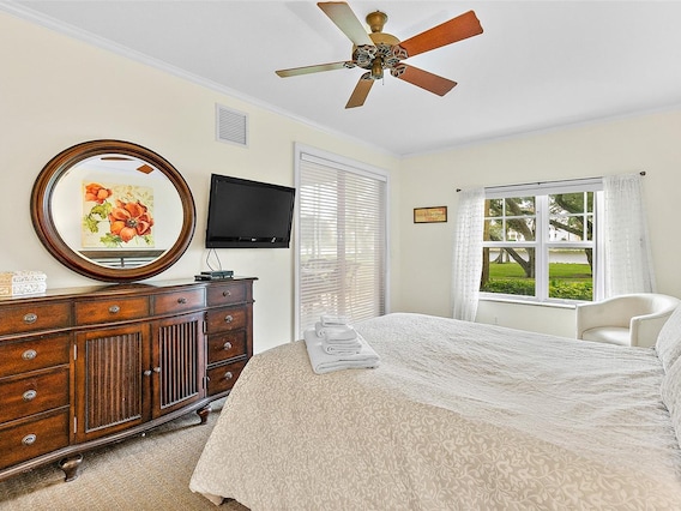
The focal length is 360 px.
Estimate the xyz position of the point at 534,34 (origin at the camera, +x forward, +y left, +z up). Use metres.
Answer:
(2.25, -1.24, 1.42)

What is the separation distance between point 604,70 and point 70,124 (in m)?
3.86

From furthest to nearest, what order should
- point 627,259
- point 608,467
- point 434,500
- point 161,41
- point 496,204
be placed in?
1. point 496,204
2. point 627,259
3. point 161,41
4. point 434,500
5. point 608,467

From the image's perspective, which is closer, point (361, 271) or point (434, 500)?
point (434, 500)

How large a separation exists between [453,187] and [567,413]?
13.0 ft

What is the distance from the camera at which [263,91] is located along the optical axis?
3236mm

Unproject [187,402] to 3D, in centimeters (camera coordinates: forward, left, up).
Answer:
(256, 107, -103)

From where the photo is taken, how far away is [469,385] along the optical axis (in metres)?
1.57

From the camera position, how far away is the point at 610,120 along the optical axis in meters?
3.68

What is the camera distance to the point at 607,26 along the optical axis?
2.16 m

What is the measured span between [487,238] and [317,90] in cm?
291

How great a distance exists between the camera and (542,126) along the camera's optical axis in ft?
13.1

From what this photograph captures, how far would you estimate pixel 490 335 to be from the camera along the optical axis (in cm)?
236

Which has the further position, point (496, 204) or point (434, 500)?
point (496, 204)

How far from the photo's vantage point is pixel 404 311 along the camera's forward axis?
212 inches

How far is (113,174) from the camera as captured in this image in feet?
8.55

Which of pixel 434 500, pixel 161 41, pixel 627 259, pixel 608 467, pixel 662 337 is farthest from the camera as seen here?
pixel 627 259

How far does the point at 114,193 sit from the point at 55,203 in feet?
1.13

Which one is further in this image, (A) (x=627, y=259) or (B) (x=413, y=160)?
(B) (x=413, y=160)

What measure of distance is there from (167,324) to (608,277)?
4169 millimetres

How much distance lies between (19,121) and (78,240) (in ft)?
2.50

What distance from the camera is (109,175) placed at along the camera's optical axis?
2591 millimetres

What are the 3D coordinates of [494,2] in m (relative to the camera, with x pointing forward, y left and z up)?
(1.99, -0.87, 1.42)
